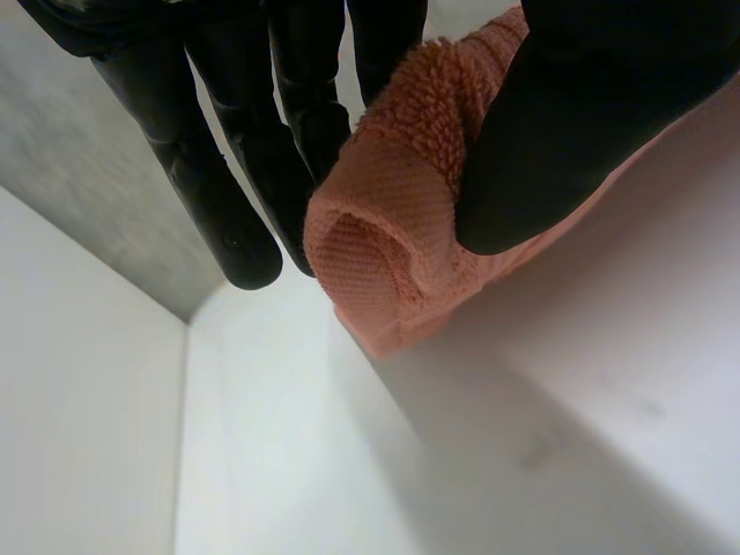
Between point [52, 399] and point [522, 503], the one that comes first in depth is point [522, 503].
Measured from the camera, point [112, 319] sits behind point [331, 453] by 24.2 cm.
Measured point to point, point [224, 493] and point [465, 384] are 22.1 cm apart.
